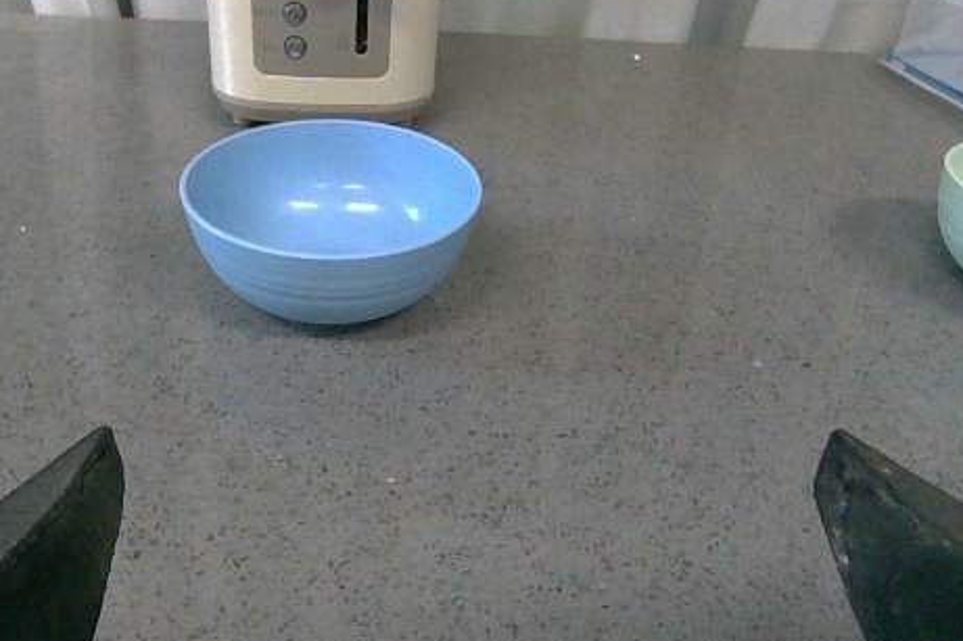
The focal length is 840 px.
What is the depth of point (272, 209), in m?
0.439
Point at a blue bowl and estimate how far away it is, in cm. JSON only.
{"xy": [331, 220], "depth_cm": 44.8}
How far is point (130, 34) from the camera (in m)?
0.766
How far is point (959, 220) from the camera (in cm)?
41.8
